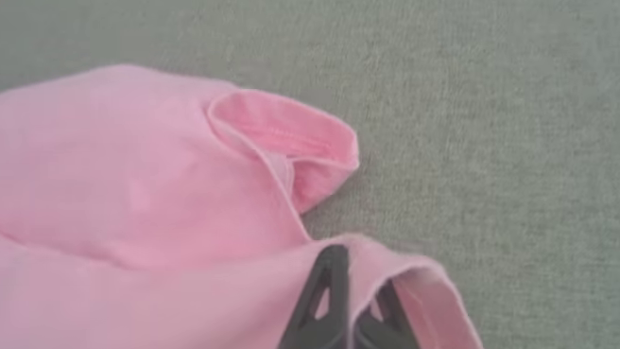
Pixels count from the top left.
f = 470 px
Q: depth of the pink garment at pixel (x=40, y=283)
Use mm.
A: 149 millimeters
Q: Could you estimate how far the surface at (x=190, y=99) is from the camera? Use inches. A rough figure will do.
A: 6 inches
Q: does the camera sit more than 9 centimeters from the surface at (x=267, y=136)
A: yes
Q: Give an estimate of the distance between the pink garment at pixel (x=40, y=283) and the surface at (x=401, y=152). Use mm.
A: 129 millimeters
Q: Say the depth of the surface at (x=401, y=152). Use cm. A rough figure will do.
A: 17 centimeters
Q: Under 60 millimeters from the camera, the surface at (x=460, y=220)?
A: no
